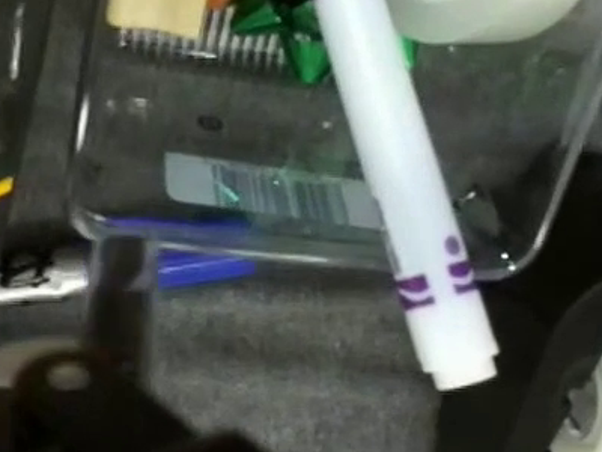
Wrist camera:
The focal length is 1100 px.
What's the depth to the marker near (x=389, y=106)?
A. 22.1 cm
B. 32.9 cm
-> A.
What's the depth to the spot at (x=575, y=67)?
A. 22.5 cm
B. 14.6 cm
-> A.
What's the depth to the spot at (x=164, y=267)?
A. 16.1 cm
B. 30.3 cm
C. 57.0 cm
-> B.
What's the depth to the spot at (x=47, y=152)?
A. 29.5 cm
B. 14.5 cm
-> A.
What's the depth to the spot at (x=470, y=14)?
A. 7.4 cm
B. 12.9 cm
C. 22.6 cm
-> C.
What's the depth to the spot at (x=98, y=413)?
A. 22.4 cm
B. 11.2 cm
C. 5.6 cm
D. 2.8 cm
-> B.
